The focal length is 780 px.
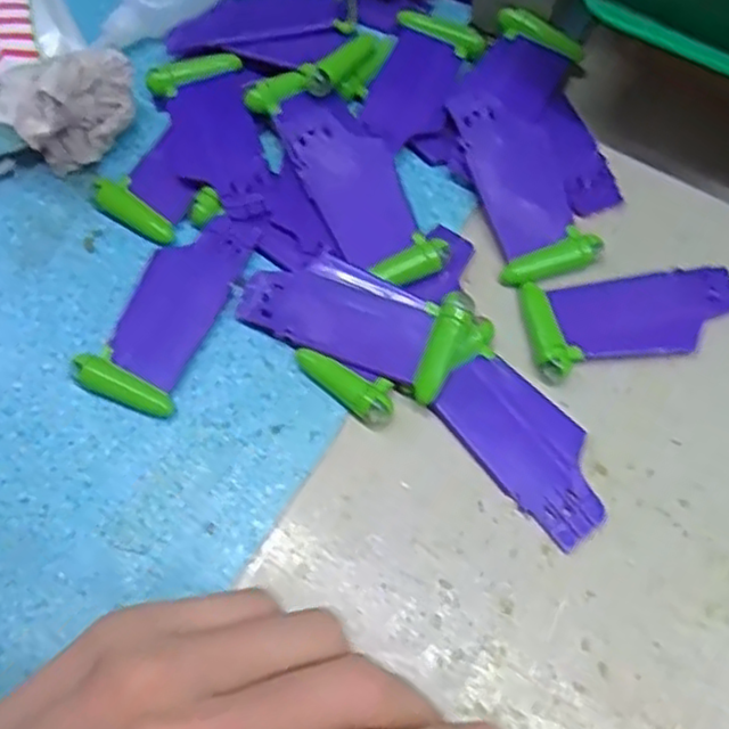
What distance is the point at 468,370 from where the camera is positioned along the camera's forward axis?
1.005 feet

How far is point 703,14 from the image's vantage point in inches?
11.08

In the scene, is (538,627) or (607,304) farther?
(607,304)

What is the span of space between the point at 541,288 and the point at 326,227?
93 millimetres

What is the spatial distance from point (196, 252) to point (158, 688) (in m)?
0.20

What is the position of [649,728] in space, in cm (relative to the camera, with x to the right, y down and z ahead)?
(9.6, 12.2, 26.1)

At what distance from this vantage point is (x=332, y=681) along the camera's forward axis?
185 millimetres

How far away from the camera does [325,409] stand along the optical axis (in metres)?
0.30

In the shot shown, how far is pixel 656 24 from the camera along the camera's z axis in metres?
0.29

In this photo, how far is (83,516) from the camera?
0.29m

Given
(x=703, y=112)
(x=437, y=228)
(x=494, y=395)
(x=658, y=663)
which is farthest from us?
(x=703, y=112)

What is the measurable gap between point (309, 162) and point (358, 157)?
0.02 metres

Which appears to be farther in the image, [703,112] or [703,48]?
[703,112]

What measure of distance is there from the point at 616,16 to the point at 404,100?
0.312 feet

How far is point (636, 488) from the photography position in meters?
0.29

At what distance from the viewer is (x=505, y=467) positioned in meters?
0.29

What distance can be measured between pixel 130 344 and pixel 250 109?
11.9 centimetres

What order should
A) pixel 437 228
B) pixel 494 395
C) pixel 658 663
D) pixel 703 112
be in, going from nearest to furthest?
pixel 658 663, pixel 494 395, pixel 437 228, pixel 703 112

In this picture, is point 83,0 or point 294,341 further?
point 83,0

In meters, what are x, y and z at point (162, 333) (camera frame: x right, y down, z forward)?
(-0.082, -0.013, 0.314)

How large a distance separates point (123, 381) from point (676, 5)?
0.25m

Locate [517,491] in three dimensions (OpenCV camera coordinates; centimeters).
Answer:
(5.7, 4.8, 29.1)

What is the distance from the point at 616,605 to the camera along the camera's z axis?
277 mm
